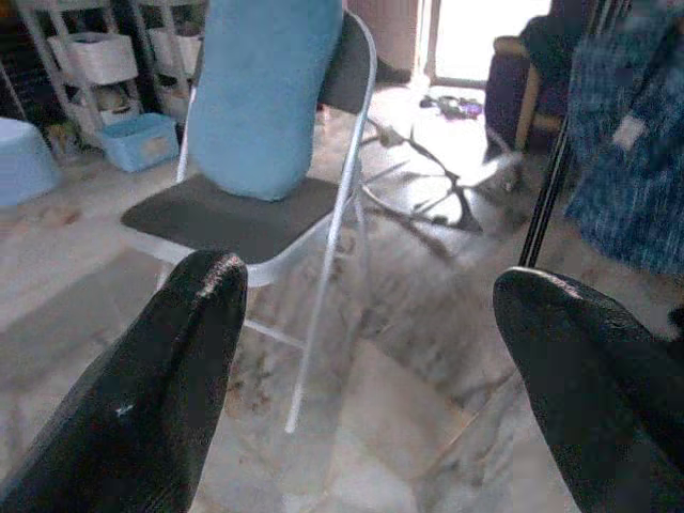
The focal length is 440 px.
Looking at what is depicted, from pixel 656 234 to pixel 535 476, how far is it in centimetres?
52.1

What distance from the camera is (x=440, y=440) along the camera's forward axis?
87.4 cm

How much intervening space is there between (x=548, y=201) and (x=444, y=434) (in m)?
0.625

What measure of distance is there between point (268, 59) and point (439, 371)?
75.6cm

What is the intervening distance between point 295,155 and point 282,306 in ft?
1.606

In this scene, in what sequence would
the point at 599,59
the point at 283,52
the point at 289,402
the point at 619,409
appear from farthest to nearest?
the point at 289,402 → the point at 283,52 → the point at 599,59 → the point at 619,409

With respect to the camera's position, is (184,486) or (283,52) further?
(283,52)

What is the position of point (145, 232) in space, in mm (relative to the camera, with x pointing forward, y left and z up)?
(783, 363, 42)

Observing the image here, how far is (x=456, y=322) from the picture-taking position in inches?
44.86

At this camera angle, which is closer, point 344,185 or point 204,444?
point 204,444

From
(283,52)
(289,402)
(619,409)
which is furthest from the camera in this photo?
(289,402)

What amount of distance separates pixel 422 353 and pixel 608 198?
59.2 centimetres

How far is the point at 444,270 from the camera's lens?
1.309 meters

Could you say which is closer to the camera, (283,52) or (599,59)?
(599,59)

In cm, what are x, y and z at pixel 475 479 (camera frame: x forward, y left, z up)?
(81.6, -24.5, -42.4)

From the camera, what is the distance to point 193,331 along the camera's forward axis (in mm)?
69

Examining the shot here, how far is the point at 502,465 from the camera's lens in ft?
2.742

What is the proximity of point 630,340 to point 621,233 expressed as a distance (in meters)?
0.607

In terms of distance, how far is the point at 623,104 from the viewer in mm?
549

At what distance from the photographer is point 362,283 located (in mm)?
1261

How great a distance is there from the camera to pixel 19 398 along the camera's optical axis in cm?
94.5

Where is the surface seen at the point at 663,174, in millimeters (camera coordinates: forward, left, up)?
(517, -381, 97)

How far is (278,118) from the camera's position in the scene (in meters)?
0.813
